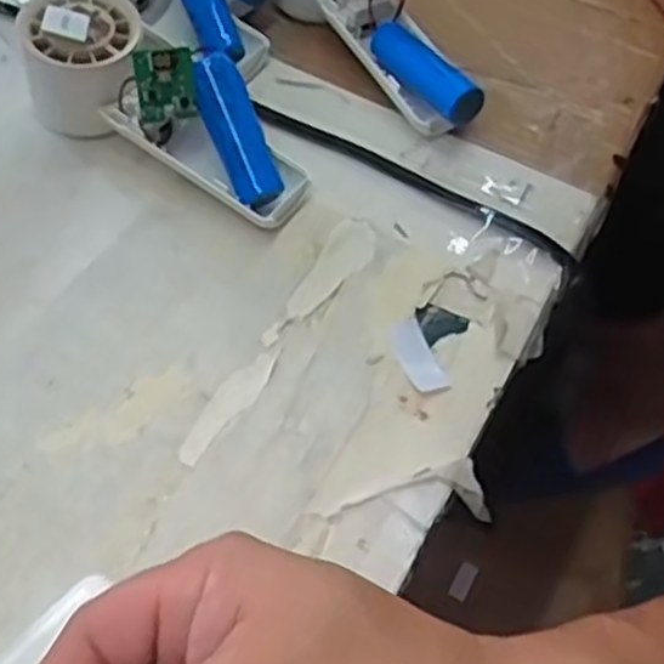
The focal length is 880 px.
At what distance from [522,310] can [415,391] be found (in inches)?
2.58

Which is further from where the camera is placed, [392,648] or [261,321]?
[261,321]

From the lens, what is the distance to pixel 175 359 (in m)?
0.370

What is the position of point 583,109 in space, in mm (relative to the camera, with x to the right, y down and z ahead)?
(134, -119, 464)

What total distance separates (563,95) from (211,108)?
19.4 centimetres

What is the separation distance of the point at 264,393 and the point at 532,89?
231mm

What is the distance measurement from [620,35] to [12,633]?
42.9 centimetres

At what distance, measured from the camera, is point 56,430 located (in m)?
0.349

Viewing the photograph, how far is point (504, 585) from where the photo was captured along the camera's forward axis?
81.6cm

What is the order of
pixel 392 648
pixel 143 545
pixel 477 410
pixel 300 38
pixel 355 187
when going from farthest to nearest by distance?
pixel 300 38
pixel 355 187
pixel 477 410
pixel 143 545
pixel 392 648

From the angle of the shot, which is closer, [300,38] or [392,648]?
[392,648]

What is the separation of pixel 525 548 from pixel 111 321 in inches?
22.41

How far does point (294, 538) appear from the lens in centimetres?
33.6

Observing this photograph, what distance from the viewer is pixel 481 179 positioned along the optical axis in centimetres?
43.0

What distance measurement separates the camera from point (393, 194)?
0.422 meters

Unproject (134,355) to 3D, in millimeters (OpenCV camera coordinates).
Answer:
(-83, 9, 368)

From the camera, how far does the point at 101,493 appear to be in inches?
13.38

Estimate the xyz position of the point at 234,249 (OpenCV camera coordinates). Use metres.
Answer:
(-0.045, -0.039, 0.407)

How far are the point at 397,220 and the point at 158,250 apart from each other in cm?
11.3

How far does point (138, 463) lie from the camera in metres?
0.346

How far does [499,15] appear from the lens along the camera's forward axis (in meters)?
0.502

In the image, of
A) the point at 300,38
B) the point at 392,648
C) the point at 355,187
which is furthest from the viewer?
the point at 300,38
